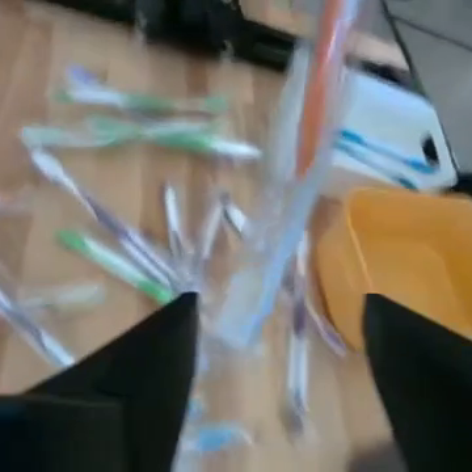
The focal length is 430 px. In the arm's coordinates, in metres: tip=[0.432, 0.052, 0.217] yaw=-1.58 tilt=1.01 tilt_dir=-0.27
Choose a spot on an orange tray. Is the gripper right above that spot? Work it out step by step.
Orange tray: at (414, 247)
Going straight down, the gripper lands at: (129, 441)
Error right in the picture ≈ 0.296 m
Error up in the picture ≈ 0.223 m
Picture right, in the arm's axes = (cos(yaw), sin(yaw)) = (cos(-1.58), sin(-1.58)) = (-0.009, -1.000)
Picture up, in the arm's axes = (-sin(yaw), cos(yaw)) = (1.000, -0.009)
Move = error right * picture right + error up * picture up = 0.296 * (-0.009, -1.000) + 0.223 * (1.000, -0.009) = (0.220, -0.298) m
New position = tip + move = (0.432, 0.052) + (0.220, -0.298) = (0.652, -0.246) m
Length of the move = sqrt(0.220^2 + (-0.298)^2) = 0.370 m
Lined up (within 0.02 m)? 0.370 >= 0.02, so no
